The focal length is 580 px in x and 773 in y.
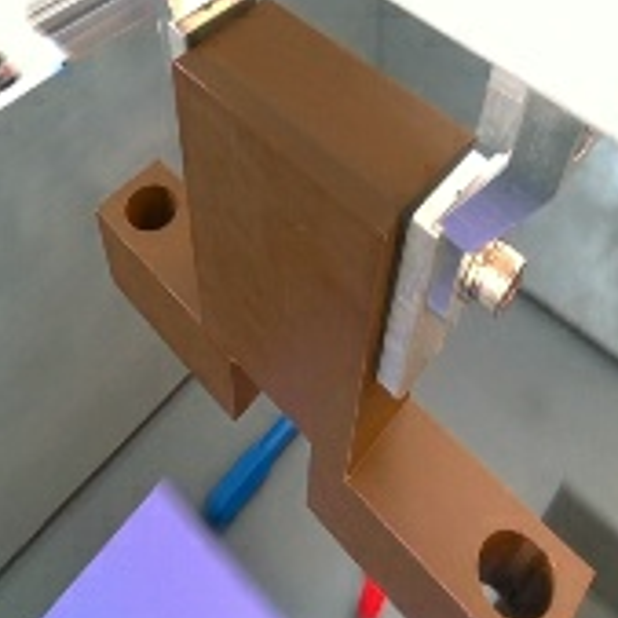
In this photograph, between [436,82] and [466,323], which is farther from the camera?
[436,82]

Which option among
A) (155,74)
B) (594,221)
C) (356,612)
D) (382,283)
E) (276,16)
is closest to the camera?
(382,283)

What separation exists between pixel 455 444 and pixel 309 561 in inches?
10.36

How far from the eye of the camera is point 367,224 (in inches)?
4.64

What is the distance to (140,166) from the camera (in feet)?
1.536

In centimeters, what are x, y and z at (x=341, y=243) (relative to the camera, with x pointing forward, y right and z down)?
(12.6, 0.7, -1.0)

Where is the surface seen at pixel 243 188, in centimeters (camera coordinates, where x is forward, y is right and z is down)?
(14.4, -1.7, -2.2)

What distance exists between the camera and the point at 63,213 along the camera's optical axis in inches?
16.81

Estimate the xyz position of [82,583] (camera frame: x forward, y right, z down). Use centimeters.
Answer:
(34.0, -14.2, 12.9)

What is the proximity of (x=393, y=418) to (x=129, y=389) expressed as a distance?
1.054 feet

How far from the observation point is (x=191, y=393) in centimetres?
48.7

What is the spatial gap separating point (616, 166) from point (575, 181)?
0.033 m

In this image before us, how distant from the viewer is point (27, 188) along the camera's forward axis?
16.22 inches

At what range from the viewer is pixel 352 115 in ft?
0.444

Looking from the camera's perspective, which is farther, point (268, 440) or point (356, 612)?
point (268, 440)

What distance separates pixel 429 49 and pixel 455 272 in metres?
0.544

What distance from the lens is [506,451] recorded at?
47.6 cm

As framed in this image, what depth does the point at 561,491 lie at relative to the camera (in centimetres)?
42.1

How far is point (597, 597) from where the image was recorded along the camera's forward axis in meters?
0.408

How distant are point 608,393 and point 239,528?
334 millimetres

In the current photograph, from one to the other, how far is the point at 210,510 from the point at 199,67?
0.314m

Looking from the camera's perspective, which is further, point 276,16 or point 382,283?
point 276,16

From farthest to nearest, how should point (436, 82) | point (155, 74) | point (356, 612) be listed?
point (436, 82) → point (155, 74) → point (356, 612)
